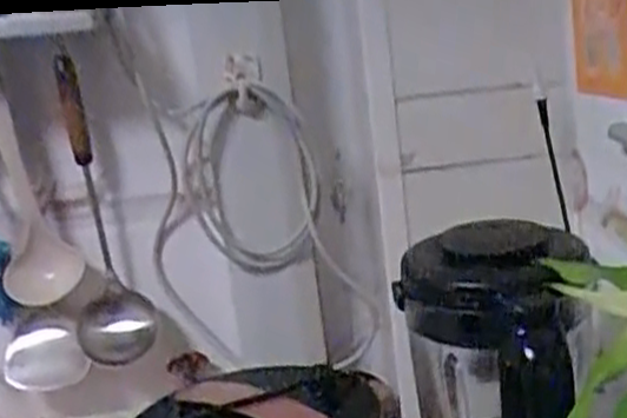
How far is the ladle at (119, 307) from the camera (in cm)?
93.6
